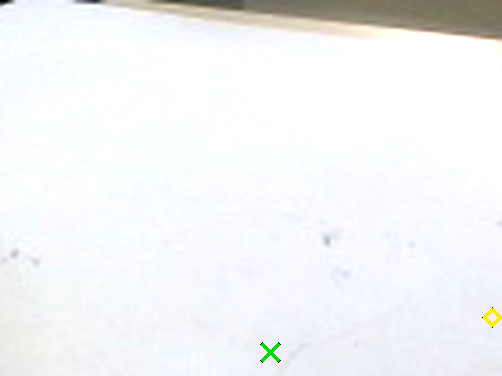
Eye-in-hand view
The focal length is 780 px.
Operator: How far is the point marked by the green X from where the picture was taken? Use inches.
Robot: approx. 8.8 in
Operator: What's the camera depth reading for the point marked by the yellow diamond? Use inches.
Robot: approx. 9.2 in
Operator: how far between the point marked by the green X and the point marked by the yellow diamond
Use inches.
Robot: approx. 2.7 in
